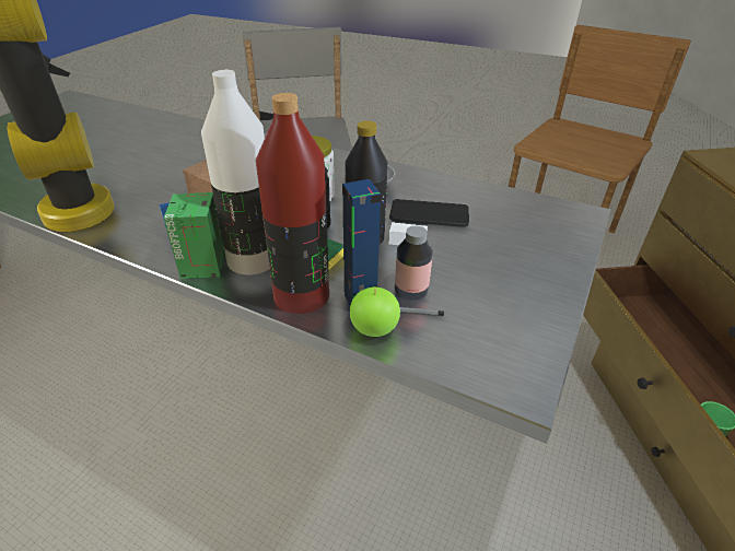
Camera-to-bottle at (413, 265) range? About 75.0 centimeters
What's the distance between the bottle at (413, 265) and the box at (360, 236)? About 10.6 centimeters
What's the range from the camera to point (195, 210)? About 76.4 centimeters
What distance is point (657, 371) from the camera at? About 126.0 centimeters
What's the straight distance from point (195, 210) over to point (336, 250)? About 23.4 centimeters
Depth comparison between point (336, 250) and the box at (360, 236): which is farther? Point (336, 250)
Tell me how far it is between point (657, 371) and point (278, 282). About 98.9 centimeters
